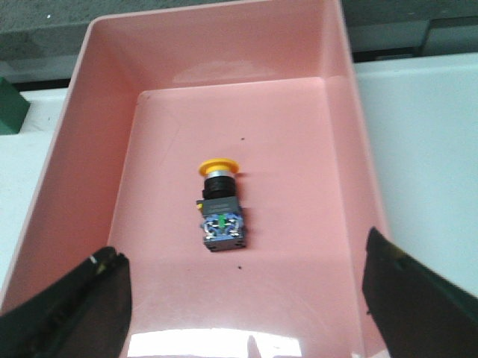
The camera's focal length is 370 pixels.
Prompt: How far into the scene is the green cube, counting from the camera? Roughly is fine.
Response: 43cm

Prompt: Before grasping the green cube, should you move the gripper right? Yes or no?
Response: no

